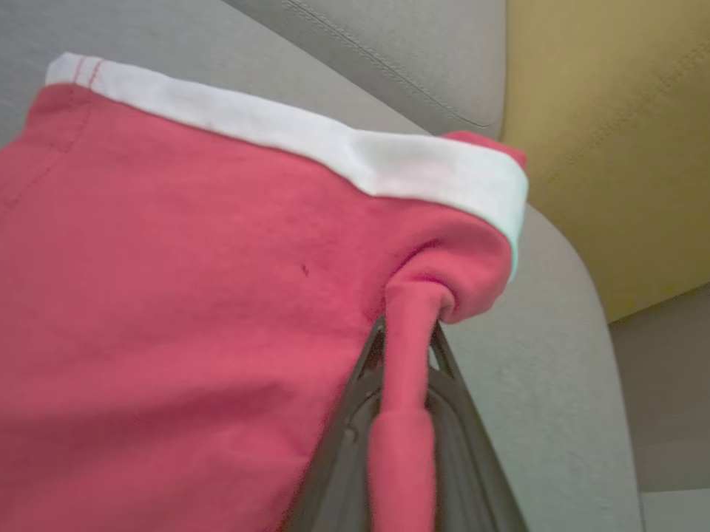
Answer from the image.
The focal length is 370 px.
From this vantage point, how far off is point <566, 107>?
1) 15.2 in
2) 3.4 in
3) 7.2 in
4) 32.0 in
1
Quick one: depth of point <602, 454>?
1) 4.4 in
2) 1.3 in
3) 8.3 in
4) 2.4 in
3
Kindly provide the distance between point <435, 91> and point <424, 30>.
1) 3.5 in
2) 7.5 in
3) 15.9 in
1
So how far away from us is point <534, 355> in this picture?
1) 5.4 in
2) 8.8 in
2
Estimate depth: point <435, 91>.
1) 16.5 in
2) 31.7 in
1
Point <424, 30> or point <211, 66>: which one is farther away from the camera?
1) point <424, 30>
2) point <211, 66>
1
